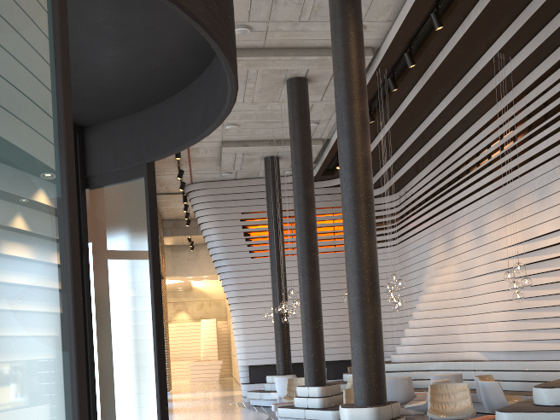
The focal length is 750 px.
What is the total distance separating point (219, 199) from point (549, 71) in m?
11.7

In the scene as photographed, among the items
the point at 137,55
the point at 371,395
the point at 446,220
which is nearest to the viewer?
the point at 137,55

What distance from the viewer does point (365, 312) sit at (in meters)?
8.28

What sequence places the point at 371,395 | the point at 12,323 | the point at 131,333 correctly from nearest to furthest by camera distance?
the point at 12,323 < the point at 131,333 < the point at 371,395

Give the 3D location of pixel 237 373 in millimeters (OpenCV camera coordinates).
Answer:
(-1681, 6428, 29223)

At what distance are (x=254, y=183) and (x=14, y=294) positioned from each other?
19.8m

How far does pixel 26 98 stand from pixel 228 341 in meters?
38.4

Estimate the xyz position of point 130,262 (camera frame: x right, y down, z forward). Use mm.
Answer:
(-810, 287, 4106)

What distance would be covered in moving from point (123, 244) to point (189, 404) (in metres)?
16.4

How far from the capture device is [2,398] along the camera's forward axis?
5.16 ft

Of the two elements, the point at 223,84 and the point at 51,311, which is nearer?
the point at 51,311

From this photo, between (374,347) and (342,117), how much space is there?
103 inches

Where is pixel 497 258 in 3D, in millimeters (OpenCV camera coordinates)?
(3860, 850, 13259)

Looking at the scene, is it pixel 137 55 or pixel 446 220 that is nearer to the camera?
pixel 137 55

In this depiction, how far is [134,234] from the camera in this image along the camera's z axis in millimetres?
4112

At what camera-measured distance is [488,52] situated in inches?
466

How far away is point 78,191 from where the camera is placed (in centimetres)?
423

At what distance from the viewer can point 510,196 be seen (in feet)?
41.6

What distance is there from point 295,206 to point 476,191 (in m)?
3.82

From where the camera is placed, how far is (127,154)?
13.6 feet

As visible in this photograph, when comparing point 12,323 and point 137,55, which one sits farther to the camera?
point 137,55

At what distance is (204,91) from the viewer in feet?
11.7

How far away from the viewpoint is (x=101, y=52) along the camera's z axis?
3.31 metres
